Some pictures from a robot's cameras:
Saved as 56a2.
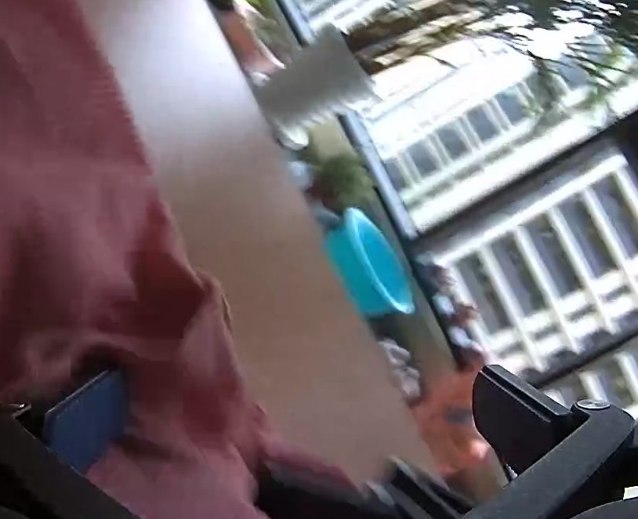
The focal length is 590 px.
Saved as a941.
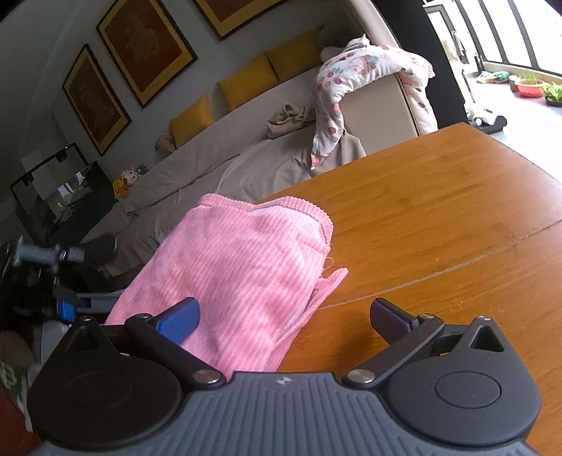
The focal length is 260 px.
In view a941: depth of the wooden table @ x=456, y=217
0.18 m.
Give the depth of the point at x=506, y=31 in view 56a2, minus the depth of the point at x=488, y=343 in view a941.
1.87 m.
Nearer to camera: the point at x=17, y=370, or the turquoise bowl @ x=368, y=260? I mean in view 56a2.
The point at x=17, y=370.
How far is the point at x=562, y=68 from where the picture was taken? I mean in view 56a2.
1.94 m.
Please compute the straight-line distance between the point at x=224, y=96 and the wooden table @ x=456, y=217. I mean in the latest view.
1.79 m.
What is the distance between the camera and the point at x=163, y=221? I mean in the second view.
1.36 m.
